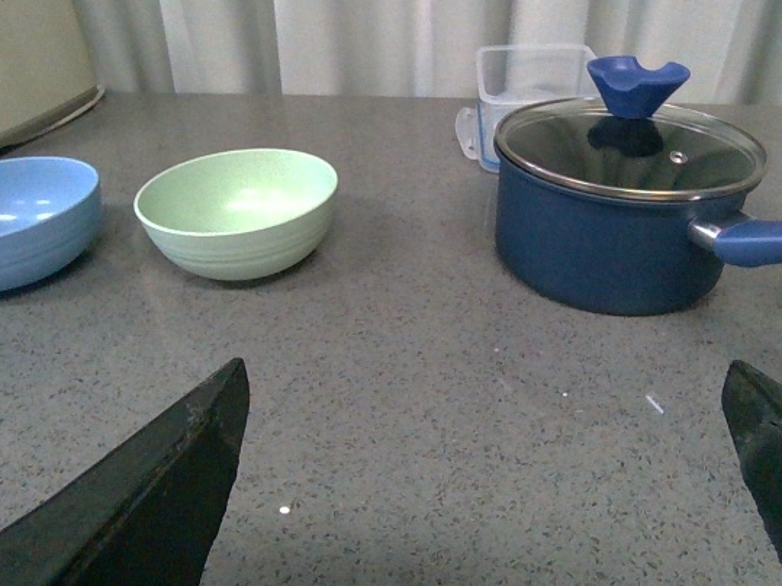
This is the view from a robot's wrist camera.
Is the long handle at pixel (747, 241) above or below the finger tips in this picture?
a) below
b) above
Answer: b
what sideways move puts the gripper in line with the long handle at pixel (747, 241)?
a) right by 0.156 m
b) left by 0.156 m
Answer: a
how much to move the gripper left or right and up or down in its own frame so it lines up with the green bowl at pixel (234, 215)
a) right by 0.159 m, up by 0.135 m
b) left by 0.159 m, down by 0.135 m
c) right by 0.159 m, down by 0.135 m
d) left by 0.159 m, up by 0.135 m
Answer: b
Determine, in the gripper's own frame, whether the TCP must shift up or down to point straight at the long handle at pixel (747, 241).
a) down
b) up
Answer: a
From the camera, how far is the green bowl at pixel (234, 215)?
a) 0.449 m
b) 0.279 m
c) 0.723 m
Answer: a
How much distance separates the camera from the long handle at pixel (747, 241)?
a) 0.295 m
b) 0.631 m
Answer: a
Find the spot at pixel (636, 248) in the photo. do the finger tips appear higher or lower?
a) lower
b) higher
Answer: a
